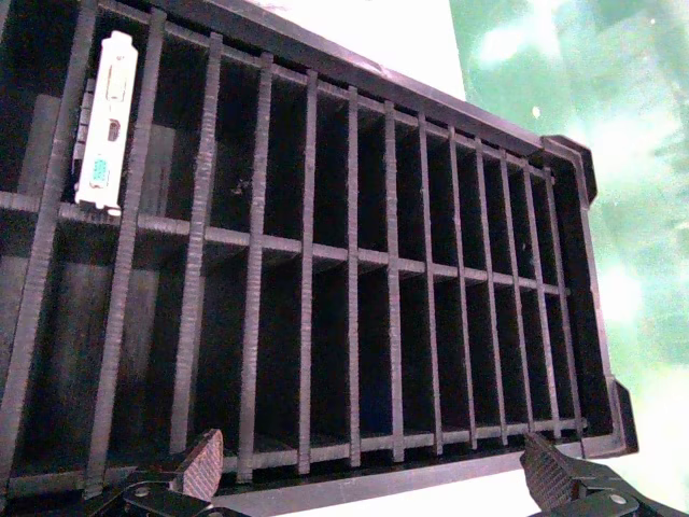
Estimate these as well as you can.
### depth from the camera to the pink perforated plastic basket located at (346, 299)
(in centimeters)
not in frame

